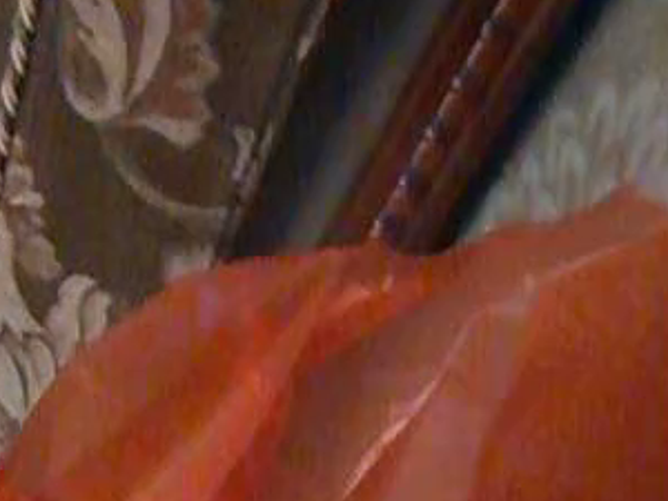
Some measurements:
* **the point at <143, 248> range from camera:** 55.8 centimetres.
* **camera range gap the point at <584, 185> over the point at <1, 94>:** 11.5 centimetres.
* **depth of the point at <439, 56>:** 61.7 centimetres.
* **the point at <212, 134>–the point at <143, 248> distance:** 8.8 centimetres.
* **spatial distance the point at <183, 125> to the point at <1, 94>:** 11.8 centimetres.
